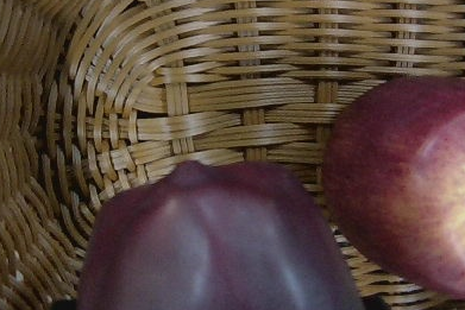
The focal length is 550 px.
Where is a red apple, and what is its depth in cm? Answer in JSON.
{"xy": [437, 168], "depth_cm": 17.0}
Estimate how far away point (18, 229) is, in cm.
19.0
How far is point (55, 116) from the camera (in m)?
0.210
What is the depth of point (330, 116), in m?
0.228
